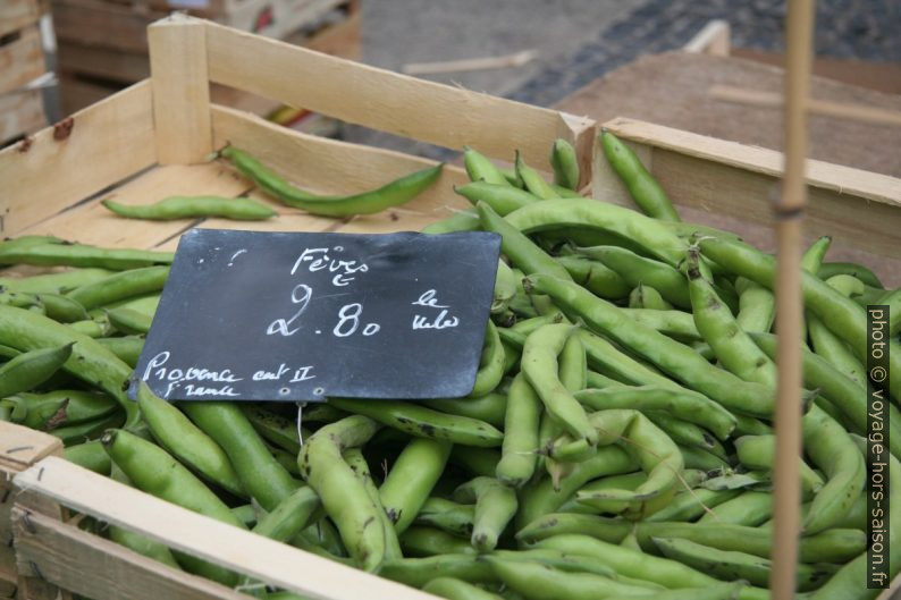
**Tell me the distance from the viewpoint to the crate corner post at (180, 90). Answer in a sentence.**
That's 1315 millimetres.

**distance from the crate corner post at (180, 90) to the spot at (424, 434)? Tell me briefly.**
Close to 522 millimetres.

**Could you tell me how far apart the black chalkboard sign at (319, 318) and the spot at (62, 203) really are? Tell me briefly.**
377 millimetres

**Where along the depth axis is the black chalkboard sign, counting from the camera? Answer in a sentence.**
I'd estimate 959 millimetres.

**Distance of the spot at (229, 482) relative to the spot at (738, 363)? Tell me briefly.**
roughly 289 millimetres

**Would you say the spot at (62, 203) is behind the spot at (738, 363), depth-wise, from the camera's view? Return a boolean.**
true

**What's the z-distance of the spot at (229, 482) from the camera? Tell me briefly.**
905 millimetres.

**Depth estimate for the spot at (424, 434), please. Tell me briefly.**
Somewhere near 895 millimetres.

